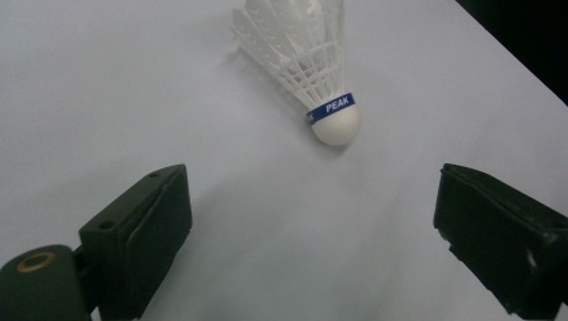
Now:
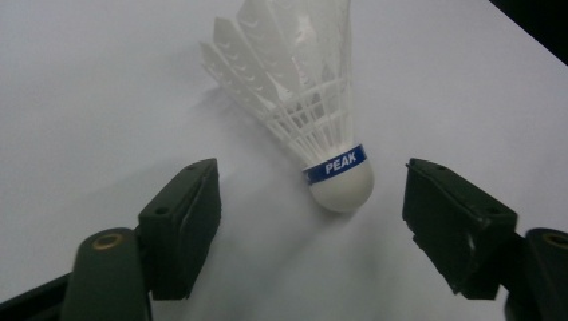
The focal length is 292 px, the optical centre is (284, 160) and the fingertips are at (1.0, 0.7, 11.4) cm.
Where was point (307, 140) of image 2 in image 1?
[312, 88]
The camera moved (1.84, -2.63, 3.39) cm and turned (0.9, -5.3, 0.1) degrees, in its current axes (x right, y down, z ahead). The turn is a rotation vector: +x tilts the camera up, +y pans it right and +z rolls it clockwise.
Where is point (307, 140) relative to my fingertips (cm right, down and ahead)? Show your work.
Match in image 1: (312, 88)
Lens distortion: small
Without the rotation = (312, 88) rotated by (-0.9, 5.3, -0.1) degrees = (339, 92)
Parallax in y = 92 − 140 = -48 px
Pixels from centre = 92 − 160 = -68 px
Depth = (focal length × move down − pixels from centre × move ahead) ÷ parallax = (292 × (-2.63) − (-68) × 3.39) ÷ (-48) = (-767.96 − (-230.52)) ÷ (-48) = -537.44 ÷ (-48) = 11.2 cm
Right of the camera = (x − centre x) × depth ÷ focal length = (307 − 284) × 11.2 ÷ 292 = 0.9 cm
Down from the camera = (y − centre y) × depth ÷ focal length = (140 − 160) × 11.2 ÷ 292 = -0.8 cm
Offset = (right, down, depth) − fingertips = (0.9, -0.8, 11.2) − (1.0, 0.7, 11.4) = (-0.1, -1.5, -0.2) cm
Between the fingers? maybe
